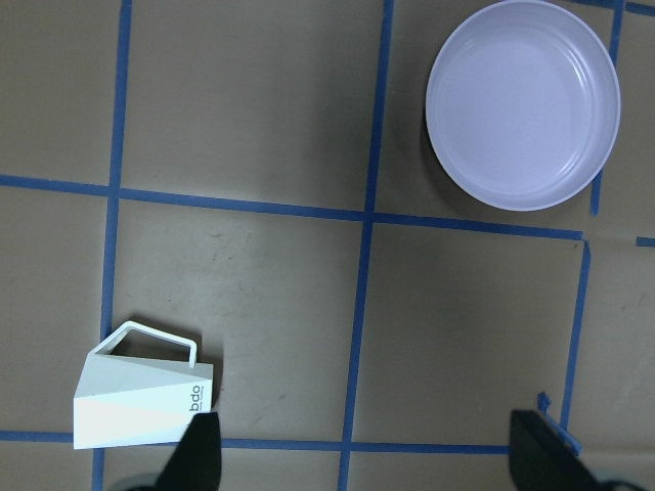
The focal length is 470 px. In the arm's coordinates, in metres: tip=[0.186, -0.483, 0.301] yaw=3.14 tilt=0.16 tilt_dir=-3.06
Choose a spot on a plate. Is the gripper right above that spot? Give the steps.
Plate: pixel (524, 96)
Going straight down, the gripper lands at: (294, 277)
Error right in the picture ≈ 0.237 m
Error up in the picture ≈ 0.178 m
Picture right, in the arm's axes = (cos(yaw), sin(yaw)) = (cos(3.14), sin(3.14)) = (-1.000, 0.002)
Picture up, in the arm's axes = (-sin(yaw), cos(yaw)) = (-0.002, -1.000)
Move = error right * picture right + error up * picture up = 0.237 * (-1.000, 0.002) + 0.178 * (-0.002, -1.000) = (-0.237, -0.178) m
New position = tip + move = (0.186, -0.483) + (-0.237, -0.178) = (-0.051, -0.661) m
Length of the move = sqrt((-0.237)^2 + (-0.178)^2) = 0.296 m
Lined up (within 0.02 m)? 0.296 >= 0.02, so no
